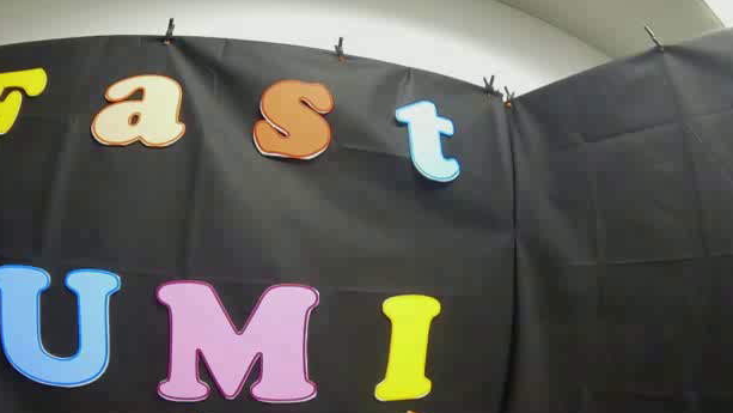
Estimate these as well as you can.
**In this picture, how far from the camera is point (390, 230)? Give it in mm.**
Roughly 983 millimeters.

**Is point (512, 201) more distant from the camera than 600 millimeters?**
yep

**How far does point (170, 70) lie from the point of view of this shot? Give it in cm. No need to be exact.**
The depth is 92 centimeters.

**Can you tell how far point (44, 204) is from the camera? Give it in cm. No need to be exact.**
69 centimeters, roughly.

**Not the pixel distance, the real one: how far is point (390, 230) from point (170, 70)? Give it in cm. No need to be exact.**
Best guess: 78 centimeters.

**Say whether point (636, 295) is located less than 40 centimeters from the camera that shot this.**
nope

